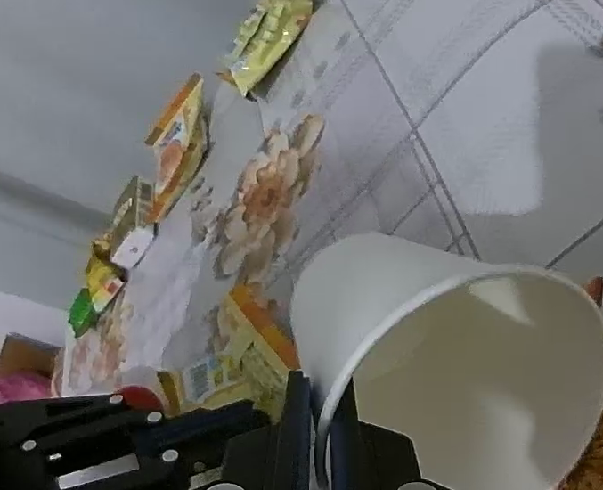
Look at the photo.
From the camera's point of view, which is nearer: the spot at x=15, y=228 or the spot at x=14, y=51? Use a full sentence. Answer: Between the spot at x=15, y=228 and the spot at x=14, y=51, the one more in the foreground is the spot at x=14, y=51.
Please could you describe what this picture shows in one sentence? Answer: A black gripper holds the rim of a white cup over a table with a floral and checked covering, with several colourful packets lying around.
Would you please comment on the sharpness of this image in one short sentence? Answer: The image is rather soft and grainy, with little fine detail.
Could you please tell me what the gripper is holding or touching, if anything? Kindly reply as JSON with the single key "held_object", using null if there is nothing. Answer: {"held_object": "white cup"}
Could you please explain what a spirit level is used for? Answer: A spirit level is used to check whether a surface is perfectly horizontal or vertical.
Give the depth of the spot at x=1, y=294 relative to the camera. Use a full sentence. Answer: The picture puts the spot at x=1, y=294 at a depth of 1190 millimetres.
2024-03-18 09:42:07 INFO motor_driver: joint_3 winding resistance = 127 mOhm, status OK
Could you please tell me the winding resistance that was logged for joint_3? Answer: 127 mOhm
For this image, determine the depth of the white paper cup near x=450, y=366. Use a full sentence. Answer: Looking through the camera, the white paper cup near x=450, y=366 is about 162 millimetres away.
